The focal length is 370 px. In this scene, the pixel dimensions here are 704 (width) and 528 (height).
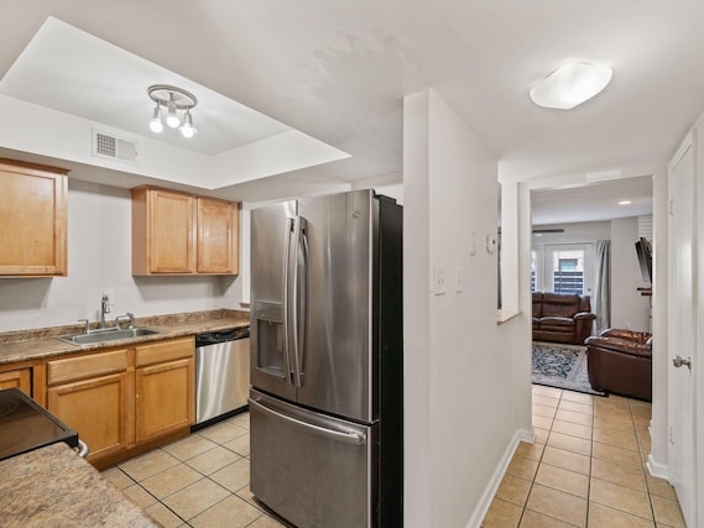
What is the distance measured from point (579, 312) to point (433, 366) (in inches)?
257

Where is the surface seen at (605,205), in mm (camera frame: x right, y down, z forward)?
(3687, -845, 5290)

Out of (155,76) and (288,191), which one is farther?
(288,191)

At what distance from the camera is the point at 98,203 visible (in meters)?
3.18

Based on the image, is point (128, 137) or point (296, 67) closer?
point (296, 67)

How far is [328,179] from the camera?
119 inches

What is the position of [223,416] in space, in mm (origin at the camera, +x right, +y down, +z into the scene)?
(-1183, 1403, 3392)

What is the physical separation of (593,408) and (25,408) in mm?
4417

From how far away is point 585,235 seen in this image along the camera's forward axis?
7.29 m

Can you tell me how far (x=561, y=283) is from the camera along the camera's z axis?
771 centimetres

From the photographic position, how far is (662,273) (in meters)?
2.51

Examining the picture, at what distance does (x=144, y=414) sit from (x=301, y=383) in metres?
1.68

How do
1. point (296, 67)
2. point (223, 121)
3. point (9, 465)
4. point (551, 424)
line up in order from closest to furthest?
point (9, 465) < point (296, 67) < point (223, 121) < point (551, 424)

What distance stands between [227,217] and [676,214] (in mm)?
3699

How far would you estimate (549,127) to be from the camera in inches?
76.2

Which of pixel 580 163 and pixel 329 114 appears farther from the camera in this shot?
pixel 580 163

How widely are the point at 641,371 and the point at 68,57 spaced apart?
5306mm

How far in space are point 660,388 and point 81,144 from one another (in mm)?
4377

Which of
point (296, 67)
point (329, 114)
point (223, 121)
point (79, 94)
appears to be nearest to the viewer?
point (296, 67)

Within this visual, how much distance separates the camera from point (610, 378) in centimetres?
401

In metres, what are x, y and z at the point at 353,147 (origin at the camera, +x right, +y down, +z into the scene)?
(0.01, -0.71, 2.25)

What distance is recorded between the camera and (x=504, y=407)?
2629mm

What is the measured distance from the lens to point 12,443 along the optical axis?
1.09 m
